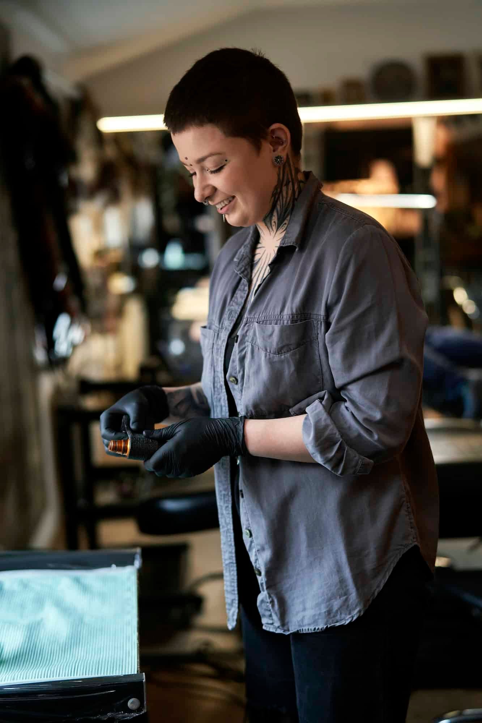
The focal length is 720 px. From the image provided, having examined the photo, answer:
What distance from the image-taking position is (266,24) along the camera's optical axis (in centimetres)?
426

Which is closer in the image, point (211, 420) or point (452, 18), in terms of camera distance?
point (211, 420)

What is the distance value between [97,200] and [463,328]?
232cm

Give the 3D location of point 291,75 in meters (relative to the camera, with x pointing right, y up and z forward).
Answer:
(0.30, 1.70, 4.29)

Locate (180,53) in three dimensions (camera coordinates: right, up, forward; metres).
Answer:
(-0.36, 1.85, 4.33)

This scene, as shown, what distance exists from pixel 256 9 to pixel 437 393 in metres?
2.55

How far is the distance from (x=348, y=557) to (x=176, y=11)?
3.42 meters

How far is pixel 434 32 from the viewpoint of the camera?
13.8ft

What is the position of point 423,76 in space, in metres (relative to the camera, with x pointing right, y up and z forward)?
(1.08, 1.69, 4.27)

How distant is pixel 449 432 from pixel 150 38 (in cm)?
288

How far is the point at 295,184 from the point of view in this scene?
114 cm

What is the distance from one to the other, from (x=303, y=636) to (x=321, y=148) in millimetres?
3582

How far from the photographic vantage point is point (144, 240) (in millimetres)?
4910

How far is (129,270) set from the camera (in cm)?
492

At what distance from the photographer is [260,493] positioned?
44.2 inches

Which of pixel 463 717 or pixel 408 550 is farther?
pixel 463 717

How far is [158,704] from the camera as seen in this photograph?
222cm

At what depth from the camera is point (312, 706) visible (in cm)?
110

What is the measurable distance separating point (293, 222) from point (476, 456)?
4.24 ft

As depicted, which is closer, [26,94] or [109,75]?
[26,94]

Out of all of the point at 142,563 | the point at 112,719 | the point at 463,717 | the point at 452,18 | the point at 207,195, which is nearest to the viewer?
the point at 112,719

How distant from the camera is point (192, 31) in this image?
4.29 m

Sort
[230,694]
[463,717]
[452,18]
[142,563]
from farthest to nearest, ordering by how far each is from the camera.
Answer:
[452,18], [142,563], [230,694], [463,717]
